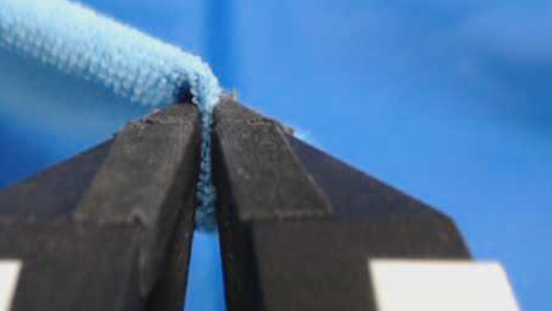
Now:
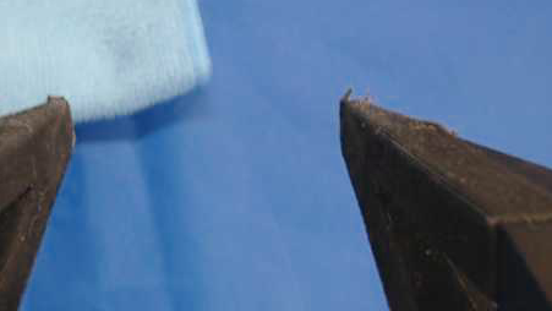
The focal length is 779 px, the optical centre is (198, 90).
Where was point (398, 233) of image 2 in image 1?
on the gripper
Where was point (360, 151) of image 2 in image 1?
on the gripper
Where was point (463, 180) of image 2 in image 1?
on the gripper
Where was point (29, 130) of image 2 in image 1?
on the gripper
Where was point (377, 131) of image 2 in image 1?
on the gripper
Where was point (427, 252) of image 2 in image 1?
on the gripper
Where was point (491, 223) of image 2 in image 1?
on the gripper
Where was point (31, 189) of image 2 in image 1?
on the gripper
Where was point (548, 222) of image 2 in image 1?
on the gripper
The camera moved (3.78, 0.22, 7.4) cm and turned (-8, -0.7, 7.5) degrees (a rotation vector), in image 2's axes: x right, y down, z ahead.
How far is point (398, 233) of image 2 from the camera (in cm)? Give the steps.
In image 1: it moves with the camera, so can't triangulate
Estimated depth ≈ 13.6 cm
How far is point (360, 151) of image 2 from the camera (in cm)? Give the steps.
In image 1: it moves with the camera, so can't triangulate
Estimated depth ≈ 14.9 cm
